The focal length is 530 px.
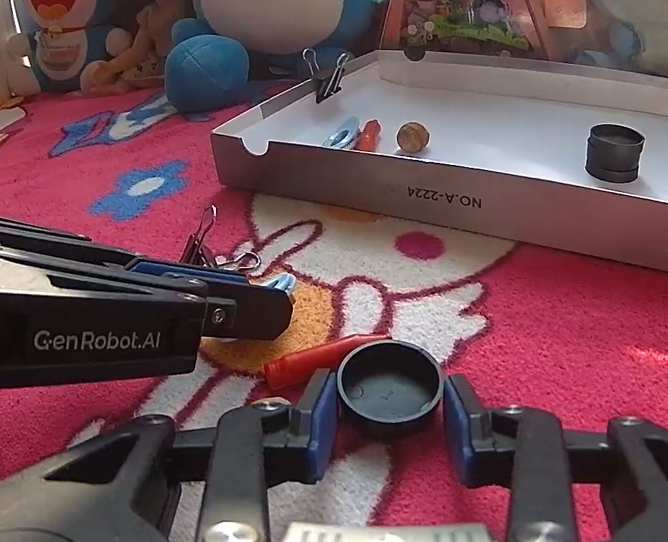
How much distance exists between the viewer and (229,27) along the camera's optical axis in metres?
0.493

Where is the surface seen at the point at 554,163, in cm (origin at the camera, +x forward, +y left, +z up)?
(30.1, -13.3, 6.5)

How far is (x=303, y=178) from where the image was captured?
0.940 feet

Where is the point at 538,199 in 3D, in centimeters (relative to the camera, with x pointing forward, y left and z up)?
(22.2, -8.9, 3.1)

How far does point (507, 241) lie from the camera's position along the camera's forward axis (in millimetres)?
243

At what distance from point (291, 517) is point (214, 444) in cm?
7.1

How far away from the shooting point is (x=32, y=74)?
2.159ft

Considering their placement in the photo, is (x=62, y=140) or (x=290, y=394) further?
(x=62, y=140)

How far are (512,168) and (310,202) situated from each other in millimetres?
121

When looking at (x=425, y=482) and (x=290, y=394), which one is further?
(x=290, y=394)

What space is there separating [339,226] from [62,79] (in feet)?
1.965

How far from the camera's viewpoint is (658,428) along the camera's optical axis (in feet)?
0.255

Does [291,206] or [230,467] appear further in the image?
[291,206]

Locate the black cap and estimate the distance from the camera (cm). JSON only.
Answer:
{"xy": [389, 386], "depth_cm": 15.6}

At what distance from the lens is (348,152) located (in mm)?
262

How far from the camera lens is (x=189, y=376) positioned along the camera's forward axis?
0.194 metres

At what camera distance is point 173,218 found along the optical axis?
0.304m

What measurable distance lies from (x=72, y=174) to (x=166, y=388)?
0.265m
